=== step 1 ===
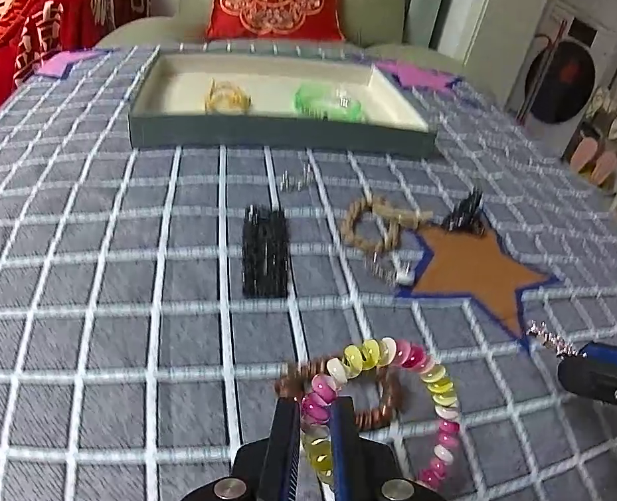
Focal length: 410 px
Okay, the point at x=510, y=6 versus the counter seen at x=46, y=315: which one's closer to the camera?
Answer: the counter seen at x=46, y=315
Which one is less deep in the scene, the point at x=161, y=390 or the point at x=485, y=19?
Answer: the point at x=161, y=390
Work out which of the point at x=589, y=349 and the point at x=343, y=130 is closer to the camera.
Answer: the point at x=589, y=349
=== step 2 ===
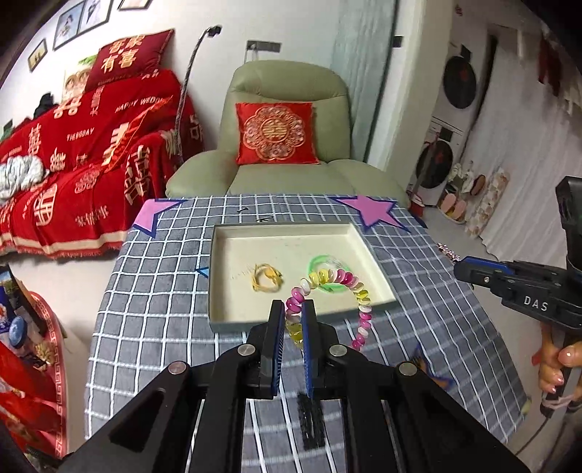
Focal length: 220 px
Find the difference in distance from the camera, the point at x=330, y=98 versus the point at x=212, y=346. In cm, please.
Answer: 86.6 cm
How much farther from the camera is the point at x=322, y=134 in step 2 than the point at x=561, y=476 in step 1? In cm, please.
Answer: 97.1 cm
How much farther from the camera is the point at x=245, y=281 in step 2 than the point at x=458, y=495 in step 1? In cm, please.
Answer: 19.7 cm
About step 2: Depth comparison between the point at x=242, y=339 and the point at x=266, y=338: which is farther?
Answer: the point at x=242, y=339
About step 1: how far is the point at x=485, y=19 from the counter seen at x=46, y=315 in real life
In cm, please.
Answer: 150.5 cm
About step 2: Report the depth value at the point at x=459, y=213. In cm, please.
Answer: 184.6 cm
